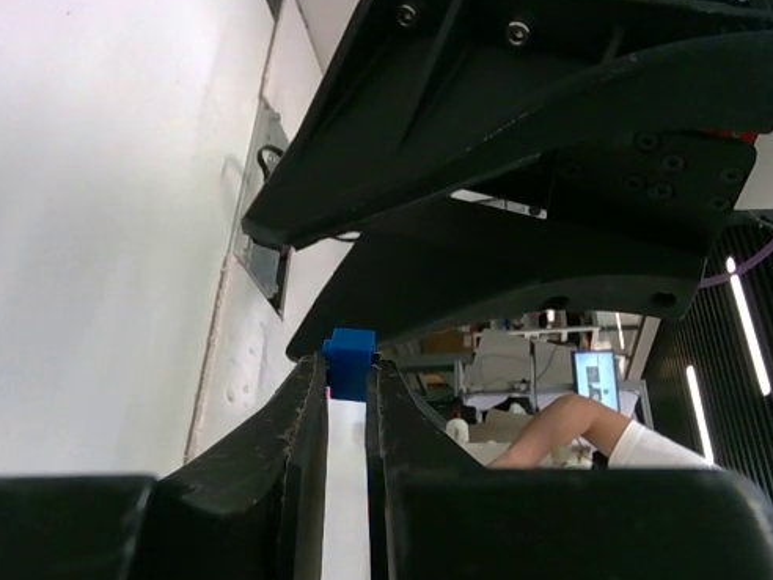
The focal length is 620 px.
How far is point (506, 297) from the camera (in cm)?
18.0
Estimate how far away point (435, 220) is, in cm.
19.9
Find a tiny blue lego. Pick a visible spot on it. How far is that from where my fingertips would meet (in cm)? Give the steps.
Where the fingertips would meet: pixel (348, 371), depth ≈ 14.9 cm
Tiny blue lego: pixel (351, 349), depth ≈ 14.0 cm
Ahead = object depth - fingertip depth = 14.0 - 14.9 = -0.9 cm
Right of the fingertips ≈ 0.1 cm
Down from the fingertips ≈ -0.6 cm
Total distance = √(ahead² + right² + down²) = √((-0.9)² + 0.1² + (-0.6)²) = 1.1 cm
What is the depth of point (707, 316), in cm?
437.2
